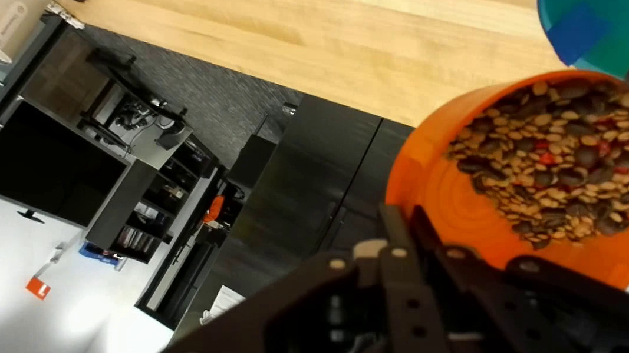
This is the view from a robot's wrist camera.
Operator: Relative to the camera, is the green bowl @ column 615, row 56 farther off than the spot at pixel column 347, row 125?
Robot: no
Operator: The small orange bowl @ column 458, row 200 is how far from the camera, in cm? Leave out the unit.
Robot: 19.1
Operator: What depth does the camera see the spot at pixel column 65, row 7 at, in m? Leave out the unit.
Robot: 0.653
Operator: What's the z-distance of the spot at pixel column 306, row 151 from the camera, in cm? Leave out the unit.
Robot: 260.3
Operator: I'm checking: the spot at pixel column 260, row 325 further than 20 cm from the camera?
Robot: no
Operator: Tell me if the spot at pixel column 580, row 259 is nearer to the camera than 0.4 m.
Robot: yes
